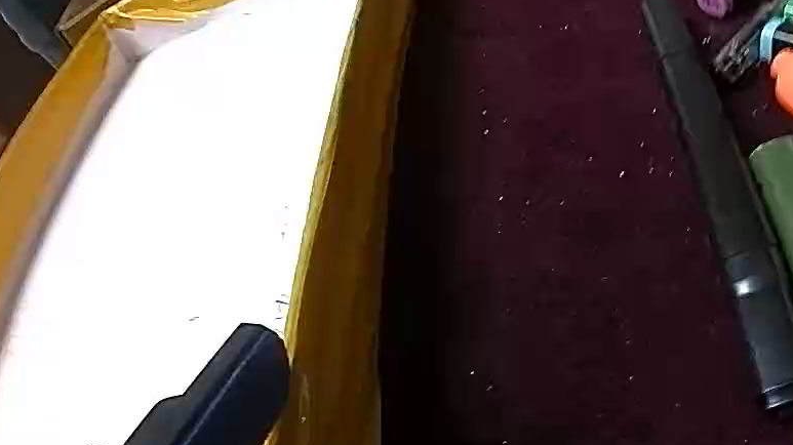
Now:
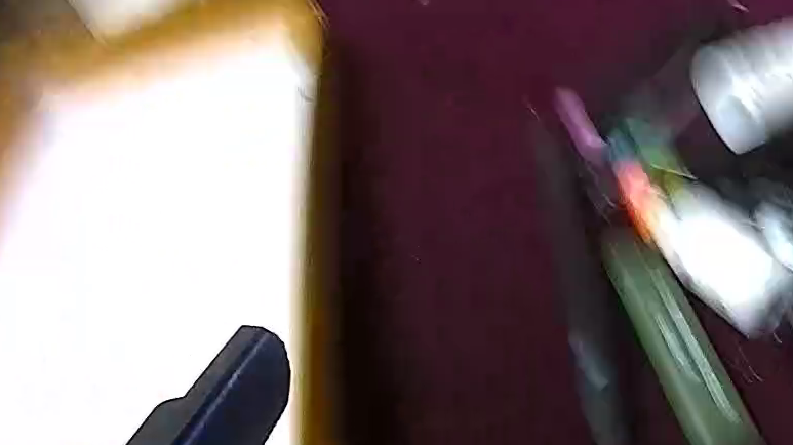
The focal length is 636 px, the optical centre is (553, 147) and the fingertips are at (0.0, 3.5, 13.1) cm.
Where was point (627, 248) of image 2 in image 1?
[766, 130]
